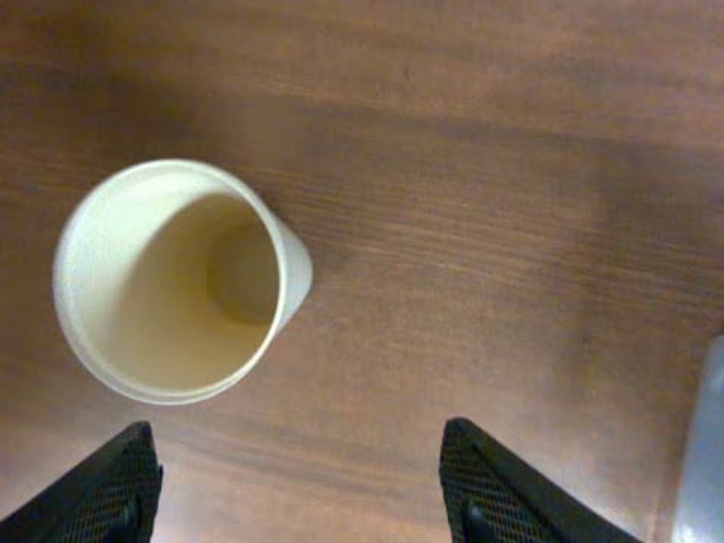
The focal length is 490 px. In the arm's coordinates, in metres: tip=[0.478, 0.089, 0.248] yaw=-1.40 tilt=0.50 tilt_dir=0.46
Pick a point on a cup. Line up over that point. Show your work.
Cup: pixel (141, 243)
Where the gripper would land: (358, 328)
Offset right in the image ≈ -0.099 m
Offset up in the image ≈ 0.050 m
Image right, in the arm's axes = (cos(yaw), sin(yaw)) = (cos(-1.40), sin(-1.40)) = (0.170, -0.985)
Image up, in the arm's axes = (-sin(yaw), cos(yaw)) = (0.985, 0.170)
Move = offset right * image right + offset up * image up = -0.099 * (0.170, -0.985) + 0.050 * (0.985, 0.170) = (0.032, 0.106) m
New position = tip + move = (0.478, 0.089) + (0.032, 0.106) = (0.510, 0.195) m
Distance to move = sqrt(0.032^2 + 0.106^2) = 0.111 m
Lined up before the move (within 0.02 m)? 0.111 >= 0.02, so no
